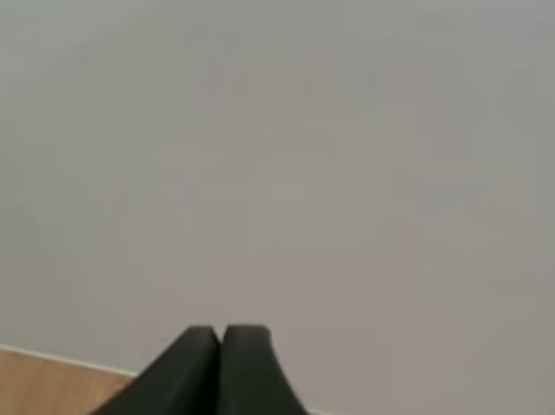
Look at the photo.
Tell me which of point (396, 324) and point (149, 28) sits nearer to the lens.
a. point (149, 28) b. point (396, 324)
a
Is point (296, 10) less than 0.68 m out from the lens?
a. No b. Yes
b
Depth of point (260, 81) from the viewer?
a. 0.299 m b. 0.124 m c. 0.193 m
a
Estimate the camera's range to point (506, 184).
a. 0.312 m b. 0.198 m
a
